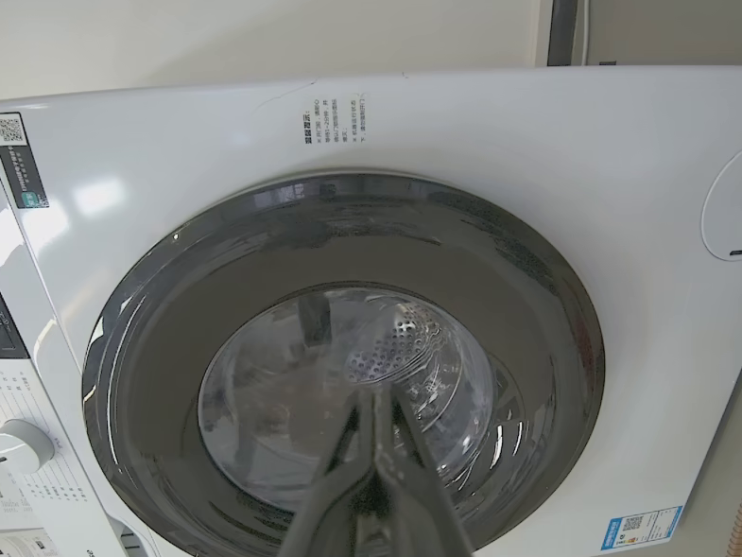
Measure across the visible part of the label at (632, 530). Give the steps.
True size ≈ 9.4 cm
Edges: (605, 535), (676, 522)
Size in the image = √((676 - 605)² + (535 - 522)²) = 72 px
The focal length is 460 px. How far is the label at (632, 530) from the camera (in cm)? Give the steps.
Depth = focal length × true size / size in the image = 460 × 9.4 / 72 = 60.1 cm
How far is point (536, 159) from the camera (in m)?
0.34
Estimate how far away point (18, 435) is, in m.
0.43
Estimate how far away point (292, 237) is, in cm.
32.3
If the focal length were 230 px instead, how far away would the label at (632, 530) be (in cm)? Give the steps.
Depth = focal length × true size / size in the image = 230 × 9.4 / 72 = 30.0 cm
